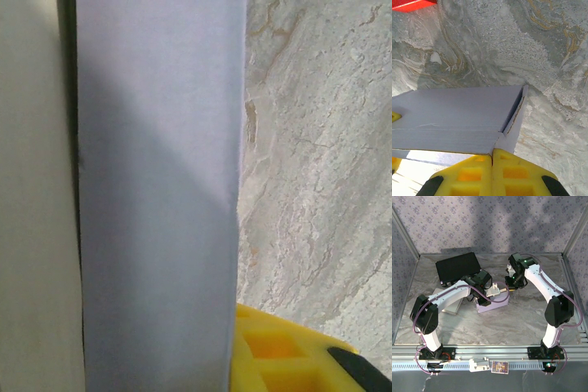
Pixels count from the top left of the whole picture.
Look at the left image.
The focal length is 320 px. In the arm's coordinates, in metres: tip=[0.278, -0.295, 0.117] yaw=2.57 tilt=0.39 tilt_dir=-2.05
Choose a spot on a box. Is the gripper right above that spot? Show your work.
Box: pixel (158, 204)
Where the gripper would land: (154, 317)
Gap right in the image ~ 0.002 m
Gap up in the image ~ 0.036 m
Image right, in the arm's axes = (cos(yaw), sin(yaw)) = (cos(2.57), sin(2.57)) = (-0.841, 0.541)
Image up, in the arm's axes = (-sin(yaw), cos(yaw)) = (-0.541, -0.841)
Move = gap right * image right + gap up * image up = 0.002 * (-0.841, 0.541) + 0.036 * (-0.541, -0.841) = (-0.021, -0.029) m
New position = tip + move = (0.278, -0.295) + (-0.021, -0.029) = (0.257, -0.324) m
Length of the move = sqrt((-0.021)**2 + (-0.029)**2) = 0.036 m
Lined up (within 0.02 m)? 0.036 >= 0.02, so no
